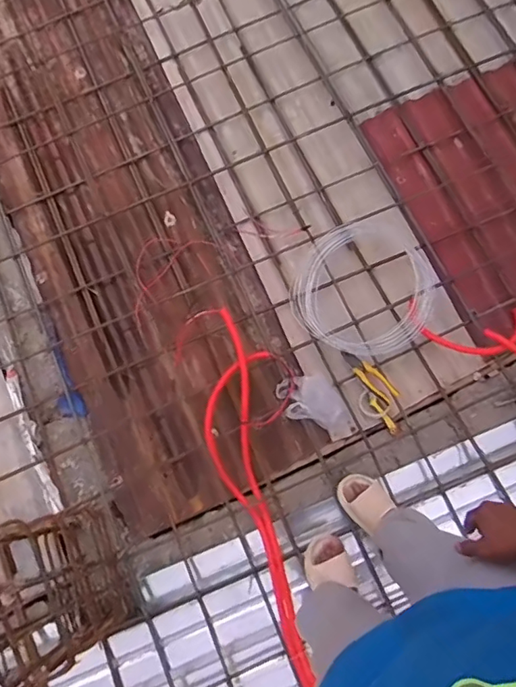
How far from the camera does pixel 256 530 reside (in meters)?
1.50

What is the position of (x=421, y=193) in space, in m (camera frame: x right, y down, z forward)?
(0.521, -0.480, 1.665)

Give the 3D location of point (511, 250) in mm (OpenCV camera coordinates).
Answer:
(783, -287, 1609)

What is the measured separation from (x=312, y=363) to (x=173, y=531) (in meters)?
0.62

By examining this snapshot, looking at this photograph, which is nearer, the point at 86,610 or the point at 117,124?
the point at 86,610

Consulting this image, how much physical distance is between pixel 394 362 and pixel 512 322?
35.9cm

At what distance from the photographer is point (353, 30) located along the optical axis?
184.5cm

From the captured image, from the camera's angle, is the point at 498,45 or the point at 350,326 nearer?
the point at 350,326

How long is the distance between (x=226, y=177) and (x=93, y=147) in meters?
0.48

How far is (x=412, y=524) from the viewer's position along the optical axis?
1.01m

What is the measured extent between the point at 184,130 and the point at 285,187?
0.42 m

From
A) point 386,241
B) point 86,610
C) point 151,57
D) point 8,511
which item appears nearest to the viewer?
point 86,610

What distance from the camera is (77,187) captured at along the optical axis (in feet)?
5.71

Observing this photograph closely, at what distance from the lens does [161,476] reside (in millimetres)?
1528

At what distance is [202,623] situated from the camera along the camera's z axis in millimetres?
1392

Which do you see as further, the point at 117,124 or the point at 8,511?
the point at 117,124

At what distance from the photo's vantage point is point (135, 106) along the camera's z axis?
183.4cm

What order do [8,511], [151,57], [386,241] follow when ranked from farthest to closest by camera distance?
[151,57] > [386,241] > [8,511]

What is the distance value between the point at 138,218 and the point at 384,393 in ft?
3.19

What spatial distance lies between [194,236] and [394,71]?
900 mm

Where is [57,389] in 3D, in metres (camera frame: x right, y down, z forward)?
(-0.616, 0.140, 1.599)

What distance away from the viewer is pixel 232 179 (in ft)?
5.69

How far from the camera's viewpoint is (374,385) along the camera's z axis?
149.6 cm
